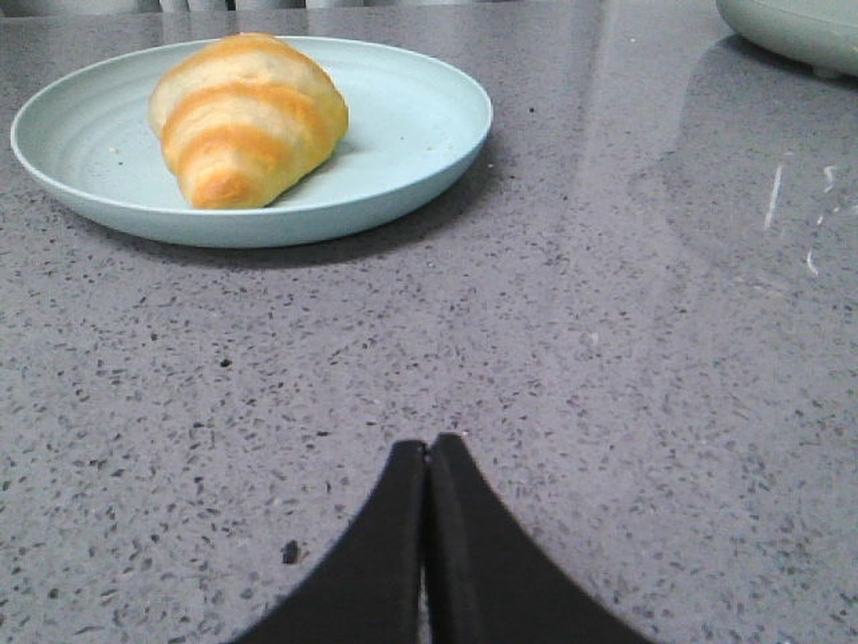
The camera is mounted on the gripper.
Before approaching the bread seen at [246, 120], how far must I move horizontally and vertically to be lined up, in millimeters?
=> 71 left, then 49 up
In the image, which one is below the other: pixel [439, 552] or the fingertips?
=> pixel [439, 552]
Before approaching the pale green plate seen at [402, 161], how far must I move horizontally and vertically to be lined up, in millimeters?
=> 12 left, then 28 up
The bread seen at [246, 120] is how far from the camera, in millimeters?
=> 256
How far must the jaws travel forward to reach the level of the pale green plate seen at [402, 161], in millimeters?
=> 210
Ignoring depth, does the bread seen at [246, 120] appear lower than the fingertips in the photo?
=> no
